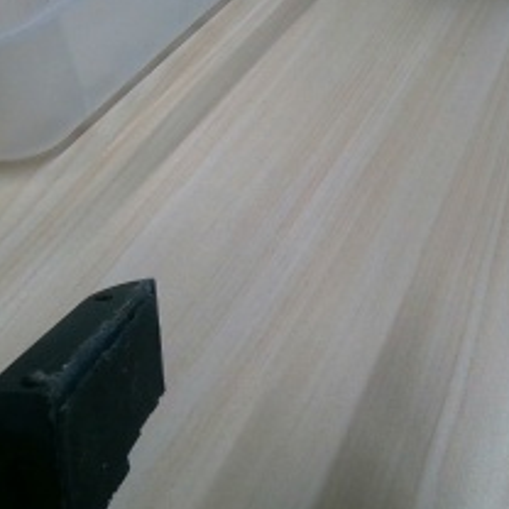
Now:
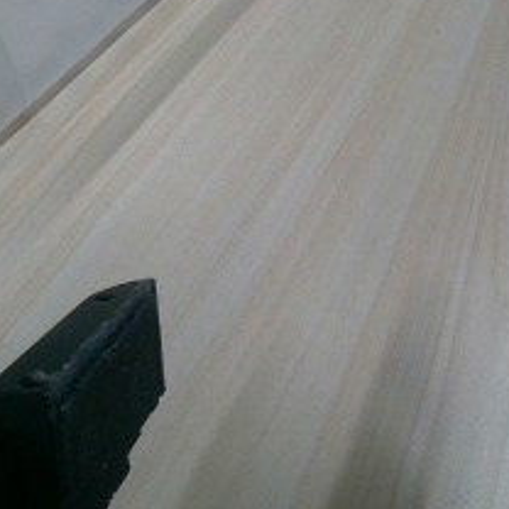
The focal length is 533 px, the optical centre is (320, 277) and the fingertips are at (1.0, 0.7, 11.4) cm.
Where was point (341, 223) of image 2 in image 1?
[371, 231]
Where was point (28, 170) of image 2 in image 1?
[85, 175]
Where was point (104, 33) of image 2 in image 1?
[154, 52]
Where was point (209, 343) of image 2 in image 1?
[247, 339]
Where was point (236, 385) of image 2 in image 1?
[272, 378]
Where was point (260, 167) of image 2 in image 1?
[296, 178]
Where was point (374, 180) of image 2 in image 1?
[402, 192]
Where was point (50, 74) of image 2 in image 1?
[107, 90]
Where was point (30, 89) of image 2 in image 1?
[90, 103]
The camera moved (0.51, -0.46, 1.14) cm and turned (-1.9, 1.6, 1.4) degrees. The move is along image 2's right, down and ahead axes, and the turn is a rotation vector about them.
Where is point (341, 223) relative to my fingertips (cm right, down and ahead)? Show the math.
Same point in image 1: (371, 231)
Lens distortion: small
Corrected for the turn = (371, 231) rotated by (1.9, -1.6, -1.4) degrees = (355, 212)
Shift in x = 355 − 341 = 14 px
Pixels from centre = 355 − 320 = 35 px
Depth = (focal length × move right − pixels from centre × move ahead) / shift = (533 × 0.51 − 35 × 1.14) / 14 = (271.83 − 39.9) / 14 = 231.93 / 14 = 16.6 cm
Right of the camera = (x − centre x) × depth / focal length = (341 − 320) × 16.6 / 533 = 0.7 cm
Down from the camera = (y − centre y) × depth / focal length = (223 − 277) × 16.6 / 533 = -1.7 cm
Offset = (right, down, depth) − fingertips = (0.7, -1.7, 16.6) − (1.0, 0.7, 11.4) = (-0.3, -2.4, 5.2) cm
Between the fingers? no
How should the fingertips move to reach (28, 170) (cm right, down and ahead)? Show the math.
Same point in image 1: (85, 175)
Lens distortion: small
Corrected for the turn = (85, 175) rotated by (1.9, -1.6, -1.4) degrees = (63, 161)
Shift in x = 63 − 28 = 35 px
Pixels from centre = 63 − 320 = -257 px
Depth = (focal length × move right − pixels from centre × move ahead) / shift = (533 × 0.51 − (-257) × 1.14) / 35 = (271.83 − (-292.98)) / 35 = 564.81 / 35 = 16.1 cm
Right of the camera = (x − centre x) × depth / focal length = (28 − 320) × 16.1 / 533 = -8.8 cm
Down from the camera = (y − centre y) × depth / focal length = (170 − 277) × 16.1 / 533 = -3.2 cm
Offset = (right, down, depth) − fingertips = (-8.8, -3.2, 16.1) − (1.0, 0.7, 11.4) = (-9.8, -3.9, 4.7) cm
Between the fingers? no
